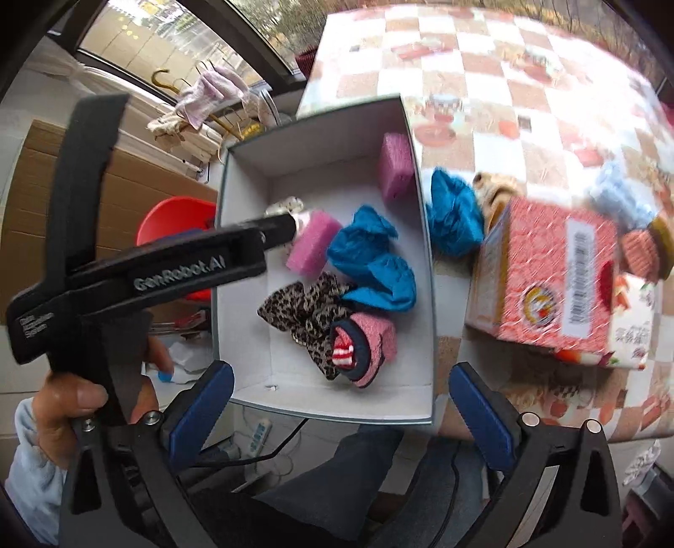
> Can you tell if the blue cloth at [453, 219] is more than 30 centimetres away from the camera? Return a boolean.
False
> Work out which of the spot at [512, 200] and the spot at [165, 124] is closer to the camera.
spot at [512, 200]
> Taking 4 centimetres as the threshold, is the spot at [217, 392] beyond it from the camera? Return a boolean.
True
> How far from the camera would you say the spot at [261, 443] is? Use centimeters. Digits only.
94.7
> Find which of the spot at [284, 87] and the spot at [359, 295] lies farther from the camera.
spot at [284, 87]
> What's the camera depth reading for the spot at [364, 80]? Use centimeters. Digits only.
30.6
